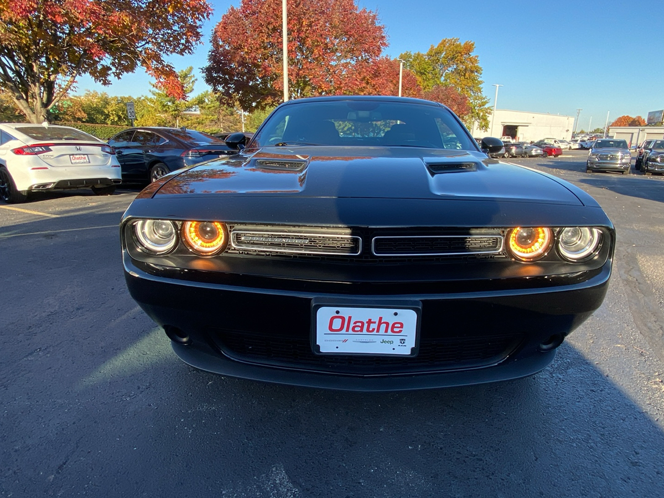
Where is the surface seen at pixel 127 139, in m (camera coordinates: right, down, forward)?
(-4.28, -2.30, 9.58)

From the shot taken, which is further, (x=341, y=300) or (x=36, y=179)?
(x=36, y=179)

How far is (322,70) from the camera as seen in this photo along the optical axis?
654 inches

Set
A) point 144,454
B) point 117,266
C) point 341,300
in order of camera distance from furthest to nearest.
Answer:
point 117,266
point 144,454
point 341,300

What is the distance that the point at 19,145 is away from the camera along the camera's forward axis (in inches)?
289

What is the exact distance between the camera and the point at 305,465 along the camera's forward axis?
64.2 inches

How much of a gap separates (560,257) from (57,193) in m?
9.91

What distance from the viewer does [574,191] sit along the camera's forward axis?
5.65 ft

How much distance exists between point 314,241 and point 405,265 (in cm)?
32

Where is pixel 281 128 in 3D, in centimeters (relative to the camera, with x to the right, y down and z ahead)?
(-33, -81, 300)

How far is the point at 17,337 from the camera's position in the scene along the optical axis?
270 cm

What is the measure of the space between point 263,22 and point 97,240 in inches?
525

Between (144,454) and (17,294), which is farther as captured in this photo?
(17,294)

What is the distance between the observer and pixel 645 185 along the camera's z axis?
12.2 metres

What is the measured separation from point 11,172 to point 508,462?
846 centimetres

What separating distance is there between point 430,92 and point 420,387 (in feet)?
140

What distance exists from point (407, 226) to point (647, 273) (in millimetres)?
3649

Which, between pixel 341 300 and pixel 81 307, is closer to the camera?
pixel 341 300

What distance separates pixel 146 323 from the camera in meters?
2.86

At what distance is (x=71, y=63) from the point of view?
11697mm

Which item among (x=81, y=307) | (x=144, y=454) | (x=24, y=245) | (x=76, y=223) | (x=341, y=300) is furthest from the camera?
(x=76, y=223)

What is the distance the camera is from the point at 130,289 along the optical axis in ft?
5.59

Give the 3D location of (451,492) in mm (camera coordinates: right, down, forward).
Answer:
(410, 829, 1483)
